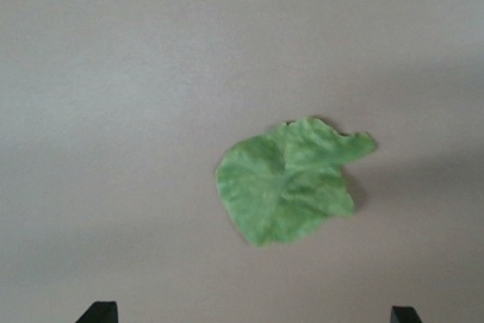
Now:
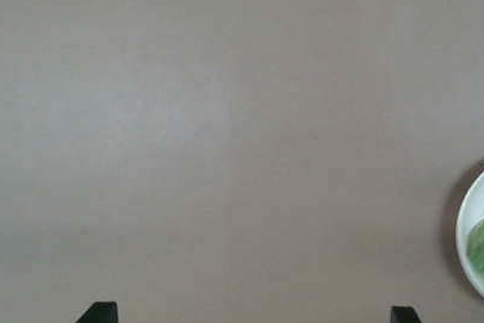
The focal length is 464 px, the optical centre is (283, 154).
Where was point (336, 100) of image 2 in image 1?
[478, 41]
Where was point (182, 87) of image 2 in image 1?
[244, 58]
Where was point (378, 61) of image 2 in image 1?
out of view
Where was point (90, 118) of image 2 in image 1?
[116, 126]
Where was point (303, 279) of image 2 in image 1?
[457, 301]
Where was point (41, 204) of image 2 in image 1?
[72, 256]
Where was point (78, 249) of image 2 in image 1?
[136, 309]
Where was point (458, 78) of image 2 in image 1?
out of view
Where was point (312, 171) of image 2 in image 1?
[454, 150]
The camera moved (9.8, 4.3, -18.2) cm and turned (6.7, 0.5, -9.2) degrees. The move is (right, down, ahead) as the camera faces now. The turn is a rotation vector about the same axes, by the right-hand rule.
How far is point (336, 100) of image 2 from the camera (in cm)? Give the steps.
Match in image 1: (478, 41)
Lens distortion: small
With the camera's turn undone = (478, 41) rotated by (-6.7, -0.5, 9.2) degrees = (481, 129)
Disparity in x = 481 − 336 = 145 px
Pixels from centre = 481 − 283 = 198 px
Depth = (focal length × move right − pixels from centre × move ahead) ÷ disparity = (464 × 9.8 − 198 × (-18.2)) ÷ 145 = (4547.2 − (-3603.6)) ÷ 145 = 8150.8 ÷ 145 = 56.2 cm
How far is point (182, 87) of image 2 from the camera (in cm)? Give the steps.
Match in image 1: (244, 58)
Lens distortion: small
With the camera's turn undone = (244, 58) rotated by (-6.7, -0.5, 9.2) degrees = (252, 108)
Disparity in x = 252 − 182 = 70 px
Pixels from centre = 252 − 283 = -31 px
Depth = (focal length × move right − pixels from centre × move ahead) ÷ disparity = (464 × 9.8 − (-31) × (-18.2)) ÷ 70 = (4547.2 − 564.2) ÷ 70 = 3983 ÷ 70 = 56.9 cm
